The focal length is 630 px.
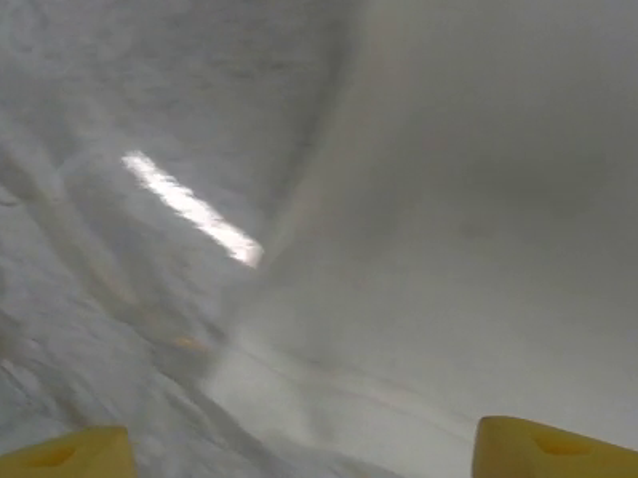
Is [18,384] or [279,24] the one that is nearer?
[279,24]

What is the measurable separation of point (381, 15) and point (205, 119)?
4.7cm

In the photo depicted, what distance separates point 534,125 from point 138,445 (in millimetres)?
132

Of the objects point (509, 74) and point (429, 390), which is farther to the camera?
point (429, 390)

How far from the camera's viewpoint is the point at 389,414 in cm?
15.6

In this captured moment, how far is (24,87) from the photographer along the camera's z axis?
6.00 inches

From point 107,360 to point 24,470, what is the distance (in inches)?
3.72

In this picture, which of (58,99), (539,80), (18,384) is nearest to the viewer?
(539,80)

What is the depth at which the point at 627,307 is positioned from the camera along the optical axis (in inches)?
5.47

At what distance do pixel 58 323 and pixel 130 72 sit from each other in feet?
0.234

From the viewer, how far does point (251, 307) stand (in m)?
0.156

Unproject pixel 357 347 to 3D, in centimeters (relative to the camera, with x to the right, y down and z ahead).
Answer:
(0.9, 2.6, 15.3)

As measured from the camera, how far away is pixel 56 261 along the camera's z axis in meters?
0.163

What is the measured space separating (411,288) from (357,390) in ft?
0.099

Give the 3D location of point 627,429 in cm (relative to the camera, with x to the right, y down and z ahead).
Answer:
(7.0, 4.3, 14.6)

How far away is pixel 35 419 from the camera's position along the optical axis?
0.177 meters

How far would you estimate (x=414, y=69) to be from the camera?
13.5cm

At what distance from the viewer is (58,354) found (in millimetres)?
170

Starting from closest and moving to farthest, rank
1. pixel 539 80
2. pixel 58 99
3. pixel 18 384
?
pixel 539 80 < pixel 58 99 < pixel 18 384

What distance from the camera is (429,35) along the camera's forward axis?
13.3cm

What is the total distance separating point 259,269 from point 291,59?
5.0 cm

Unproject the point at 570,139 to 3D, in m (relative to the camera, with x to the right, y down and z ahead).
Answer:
(0.053, -0.021, 0.133)

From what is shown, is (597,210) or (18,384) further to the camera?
(18,384)
